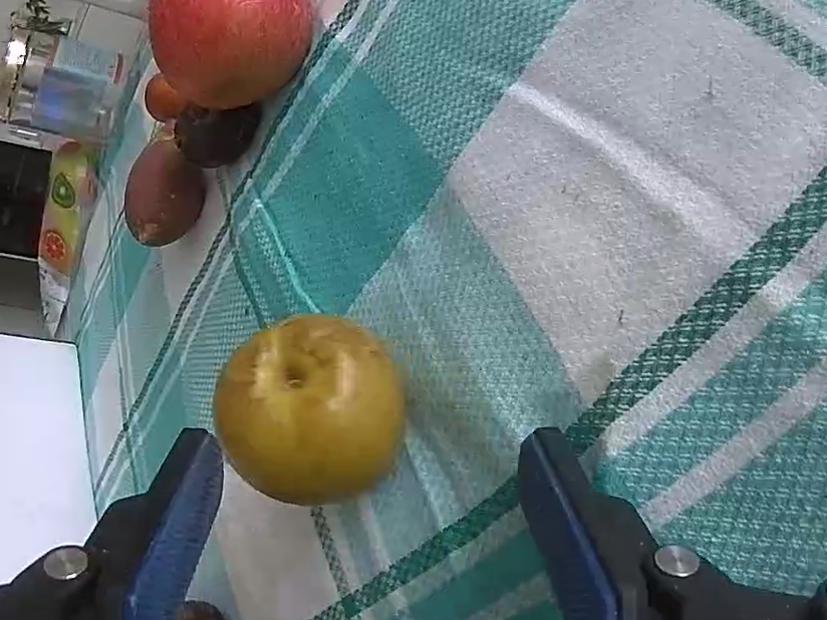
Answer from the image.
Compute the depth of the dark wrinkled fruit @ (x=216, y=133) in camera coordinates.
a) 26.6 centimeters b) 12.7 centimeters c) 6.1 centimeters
a
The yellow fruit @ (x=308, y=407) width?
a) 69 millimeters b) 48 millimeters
b
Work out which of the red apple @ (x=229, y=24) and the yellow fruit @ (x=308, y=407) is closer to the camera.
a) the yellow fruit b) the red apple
a
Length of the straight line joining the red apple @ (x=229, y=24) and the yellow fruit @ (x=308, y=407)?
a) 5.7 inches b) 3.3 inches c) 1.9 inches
a
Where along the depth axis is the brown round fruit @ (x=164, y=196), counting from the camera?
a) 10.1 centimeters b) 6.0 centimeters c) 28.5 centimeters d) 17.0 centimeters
c
